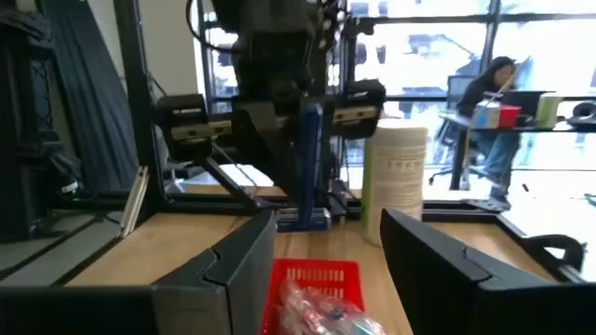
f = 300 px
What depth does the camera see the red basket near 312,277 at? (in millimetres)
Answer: ~394 mm.
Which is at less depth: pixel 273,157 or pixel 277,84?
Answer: Pixel 273,157.
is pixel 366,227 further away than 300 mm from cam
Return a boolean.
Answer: True
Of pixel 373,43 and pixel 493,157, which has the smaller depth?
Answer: Pixel 493,157.
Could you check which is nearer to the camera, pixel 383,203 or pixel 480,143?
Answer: Pixel 383,203.
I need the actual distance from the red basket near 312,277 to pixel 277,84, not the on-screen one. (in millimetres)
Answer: ~263 mm.
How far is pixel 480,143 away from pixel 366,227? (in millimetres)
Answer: ~2766 mm.
